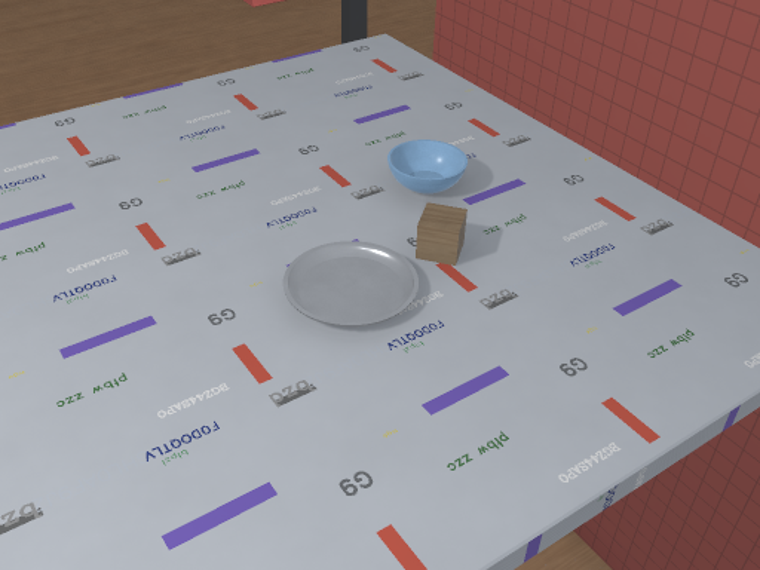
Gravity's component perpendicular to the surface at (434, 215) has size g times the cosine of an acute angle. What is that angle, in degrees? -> 0
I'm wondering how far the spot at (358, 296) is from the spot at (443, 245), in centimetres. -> 10.4
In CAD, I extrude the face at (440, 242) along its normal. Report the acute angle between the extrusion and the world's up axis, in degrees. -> 90
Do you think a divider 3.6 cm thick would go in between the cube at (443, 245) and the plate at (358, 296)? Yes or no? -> No.
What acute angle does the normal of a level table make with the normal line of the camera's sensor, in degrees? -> 51
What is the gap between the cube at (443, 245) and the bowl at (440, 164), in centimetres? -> 5.9
